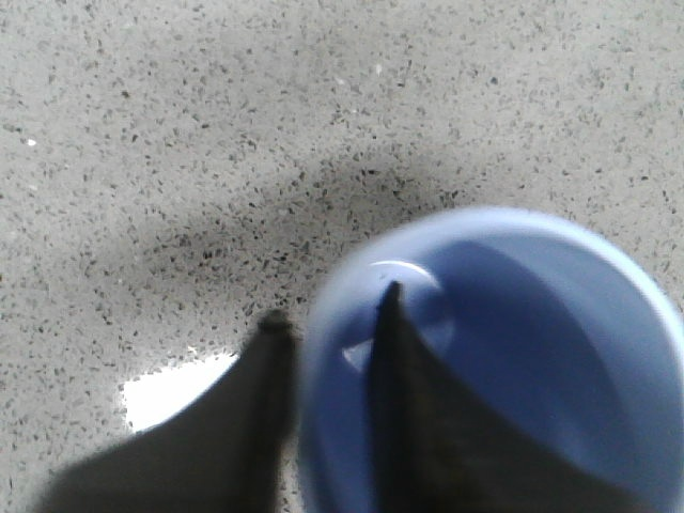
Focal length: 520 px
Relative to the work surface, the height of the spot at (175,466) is 5.3 inches.
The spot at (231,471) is 5.4 inches above the work surface.
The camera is 7.8 inches above the work surface.
